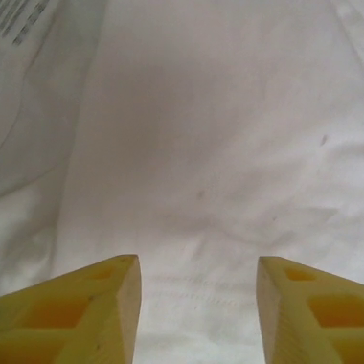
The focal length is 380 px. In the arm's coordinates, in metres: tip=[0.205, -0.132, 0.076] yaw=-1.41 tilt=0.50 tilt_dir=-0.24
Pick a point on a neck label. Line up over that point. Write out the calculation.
Neck label: at (17, 5)
Spot straight below the gripper: (162, 216)
Gap right in the picture: about -0.058 m
Gap up in the picture: about 0.086 m
Picture right, in the arm's axes = (cos(yaw), sin(yaw)) = (cos(-1.41), sin(-1.41)) = (0.160, -0.987)
Picture up, in the arm's axes = (-sin(yaw), cos(yaw)) = (0.987, 0.160)
Move = gap right * picture right + gap up * picture up = -0.058 * (0.160, -0.987) + 0.086 * (0.987, 0.160) = (0.076, 0.071) m
Goal = tip + move = (0.205, -0.132) + (0.076, 0.071) = (0.281, -0.061) m
Distance to move = sqrt(0.076^2 + 0.071^2) = 0.104 m
Lined up before the move (within 0.02 m)? 0.104 >= 0.02, so no
